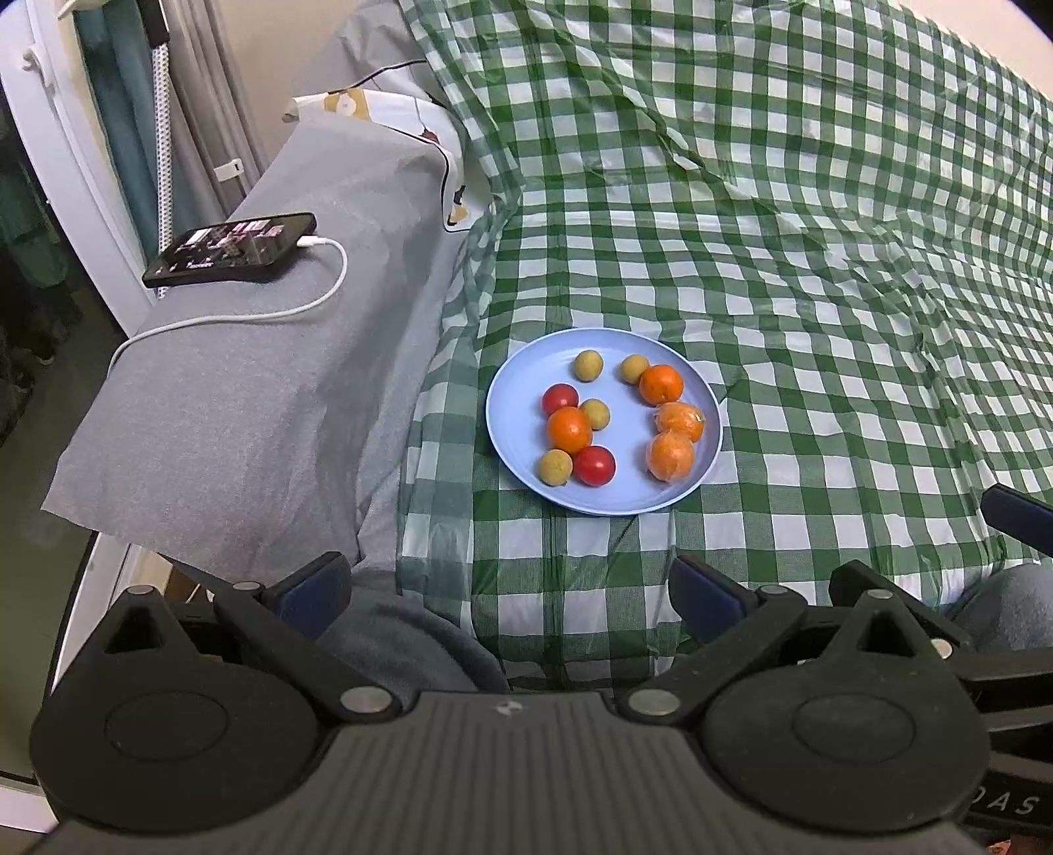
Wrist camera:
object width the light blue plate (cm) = 19.5
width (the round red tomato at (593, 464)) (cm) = 3.2
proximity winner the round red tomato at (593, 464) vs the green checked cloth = round red tomato
